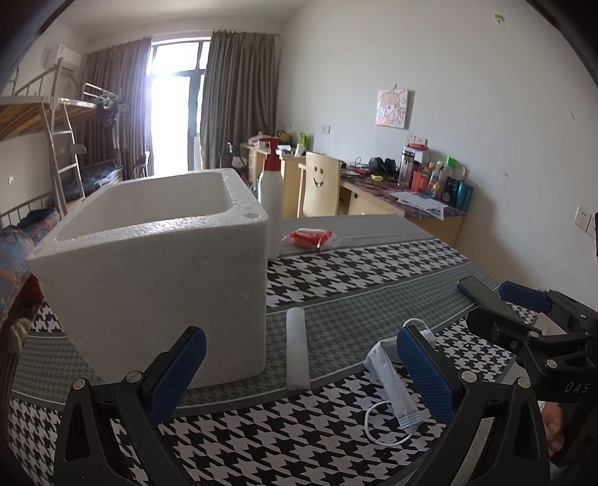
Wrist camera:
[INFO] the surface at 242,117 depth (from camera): 303.8cm
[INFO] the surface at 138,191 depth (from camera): 20.5cm
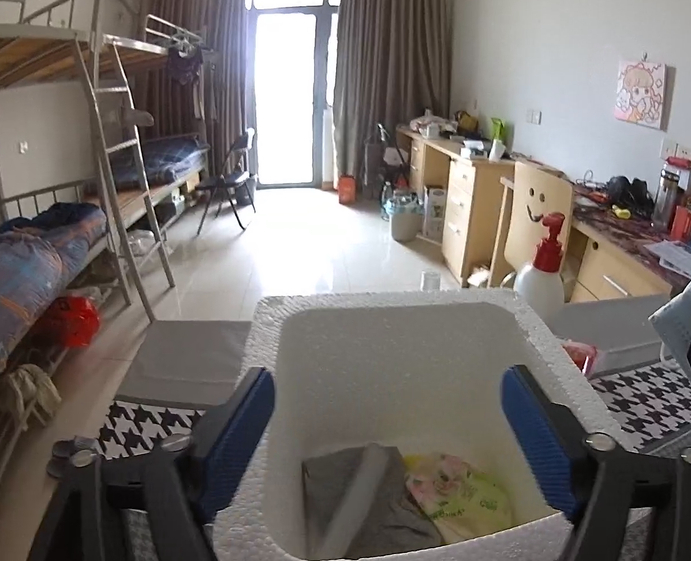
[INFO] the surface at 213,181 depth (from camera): 271.3cm
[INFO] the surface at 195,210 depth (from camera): 317.3cm
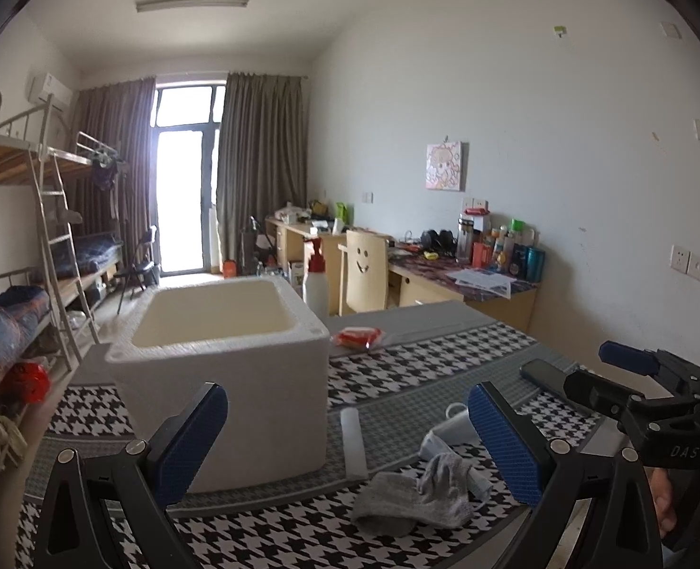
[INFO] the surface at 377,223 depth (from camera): 233.5cm
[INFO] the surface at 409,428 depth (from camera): 32.4cm
